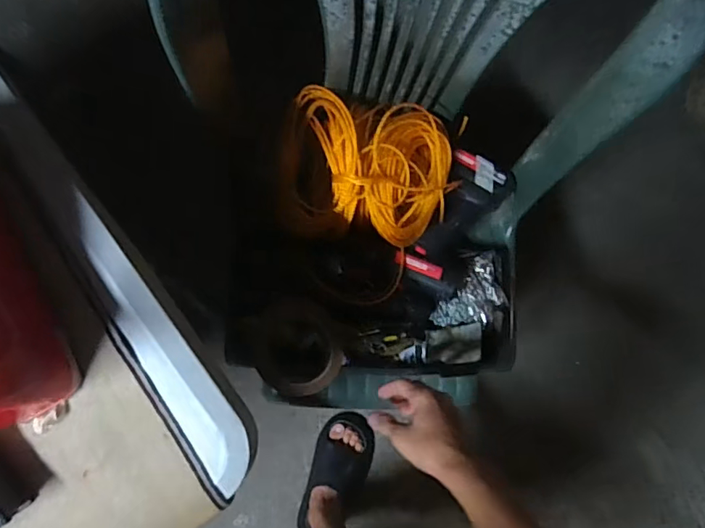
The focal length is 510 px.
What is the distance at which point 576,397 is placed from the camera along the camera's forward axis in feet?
3.953

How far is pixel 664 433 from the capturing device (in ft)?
3.967

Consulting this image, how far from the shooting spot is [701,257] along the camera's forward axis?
1236 millimetres

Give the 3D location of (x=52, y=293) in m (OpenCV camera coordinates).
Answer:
(-0.203, 0.020, 0.347)

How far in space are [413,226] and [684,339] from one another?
944 mm

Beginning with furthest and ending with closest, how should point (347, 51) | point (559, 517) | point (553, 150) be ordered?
point (559, 517)
point (553, 150)
point (347, 51)

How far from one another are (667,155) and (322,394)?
36.66 inches

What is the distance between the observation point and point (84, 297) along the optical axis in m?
0.357

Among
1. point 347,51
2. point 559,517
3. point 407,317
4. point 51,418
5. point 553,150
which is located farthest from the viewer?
point 559,517

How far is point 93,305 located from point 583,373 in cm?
113.5

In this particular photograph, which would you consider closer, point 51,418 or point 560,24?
point 51,418

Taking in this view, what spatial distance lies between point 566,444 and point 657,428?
0.739ft

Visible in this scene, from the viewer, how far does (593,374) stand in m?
1.209

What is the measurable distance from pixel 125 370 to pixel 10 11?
3.333 feet

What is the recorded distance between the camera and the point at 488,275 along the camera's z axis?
702mm

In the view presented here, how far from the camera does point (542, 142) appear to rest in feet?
2.070

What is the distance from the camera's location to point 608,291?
3.938 ft

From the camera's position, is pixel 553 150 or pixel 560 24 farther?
pixel 560 24

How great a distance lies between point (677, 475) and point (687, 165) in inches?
28.37

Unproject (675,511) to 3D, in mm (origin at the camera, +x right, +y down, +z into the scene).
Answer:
(756, 579, 1197)

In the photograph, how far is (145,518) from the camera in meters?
0.356

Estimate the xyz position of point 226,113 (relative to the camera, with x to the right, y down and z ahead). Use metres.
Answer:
(-0.205, -0.245, 0.832)

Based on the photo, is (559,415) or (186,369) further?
(559,415)
